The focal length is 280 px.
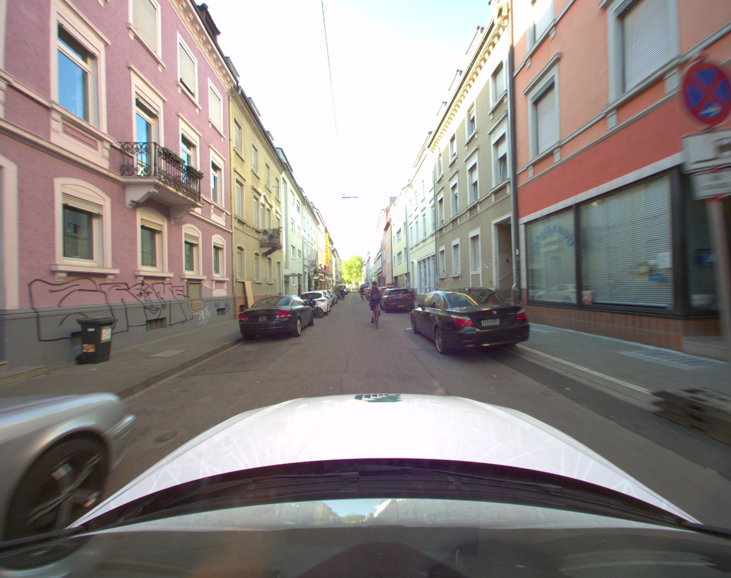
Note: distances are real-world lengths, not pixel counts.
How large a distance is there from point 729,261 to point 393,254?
35.4 m

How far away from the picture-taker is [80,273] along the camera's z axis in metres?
6.42

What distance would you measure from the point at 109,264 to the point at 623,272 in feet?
39.9

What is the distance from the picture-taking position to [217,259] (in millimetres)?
13397

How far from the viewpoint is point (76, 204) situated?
20.8ft

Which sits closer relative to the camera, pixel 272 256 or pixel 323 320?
pixel 323 320

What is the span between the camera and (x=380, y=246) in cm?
6153

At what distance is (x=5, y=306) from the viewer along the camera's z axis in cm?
513

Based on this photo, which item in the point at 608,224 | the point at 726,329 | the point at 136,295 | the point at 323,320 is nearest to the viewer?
the point at 726,329

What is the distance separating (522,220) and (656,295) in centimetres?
474

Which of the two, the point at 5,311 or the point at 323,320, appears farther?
the point at 323,320

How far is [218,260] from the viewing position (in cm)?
1341

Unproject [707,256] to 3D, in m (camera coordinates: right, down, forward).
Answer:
(6.31, -0.59, 5.01)

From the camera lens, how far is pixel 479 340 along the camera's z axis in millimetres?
5547

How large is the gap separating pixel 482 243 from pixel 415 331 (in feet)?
19.9

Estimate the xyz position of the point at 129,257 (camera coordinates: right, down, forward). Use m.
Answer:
(-6.30, -0.84, 7.74)

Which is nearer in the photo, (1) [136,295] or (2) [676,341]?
(2) [676,341]

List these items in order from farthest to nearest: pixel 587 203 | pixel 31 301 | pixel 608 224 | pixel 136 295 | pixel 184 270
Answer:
pixel 184 270 > pixel 136 295 > pixel 587 203 > pixel 608 224 > pixel 31 301

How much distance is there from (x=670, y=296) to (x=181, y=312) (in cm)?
1299

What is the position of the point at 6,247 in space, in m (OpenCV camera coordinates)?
(-6.28, -0.72, 5.12)

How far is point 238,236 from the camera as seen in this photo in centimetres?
1494

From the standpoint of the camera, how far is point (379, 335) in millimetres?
9007

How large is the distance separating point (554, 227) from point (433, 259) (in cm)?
1343
